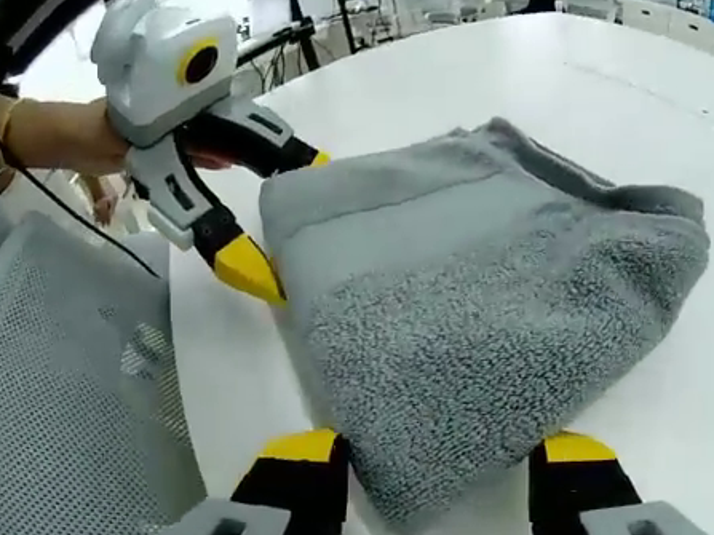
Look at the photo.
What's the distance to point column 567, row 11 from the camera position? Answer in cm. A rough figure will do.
173
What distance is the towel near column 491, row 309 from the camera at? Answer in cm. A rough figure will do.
11
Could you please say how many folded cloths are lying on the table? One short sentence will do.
There is one folded cloth on the table.
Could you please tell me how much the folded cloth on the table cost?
I'm sorry, but I can't tell what it cost from the photo.
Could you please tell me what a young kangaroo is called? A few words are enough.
It's called a joey.
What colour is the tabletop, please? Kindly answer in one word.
White
